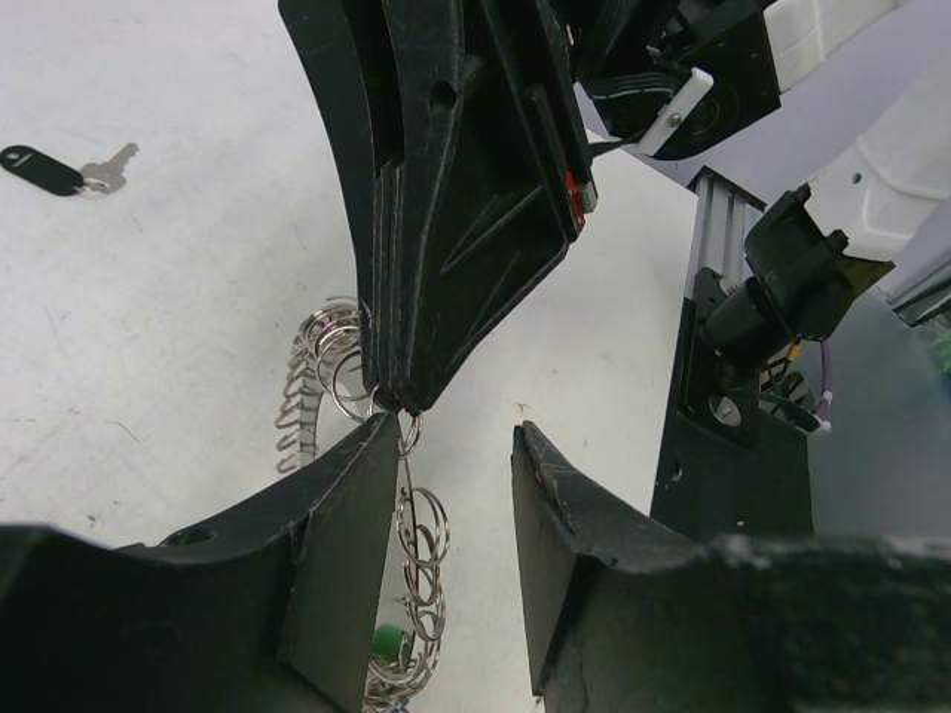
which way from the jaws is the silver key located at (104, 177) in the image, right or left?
Left.

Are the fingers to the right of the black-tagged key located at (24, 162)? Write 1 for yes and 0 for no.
1

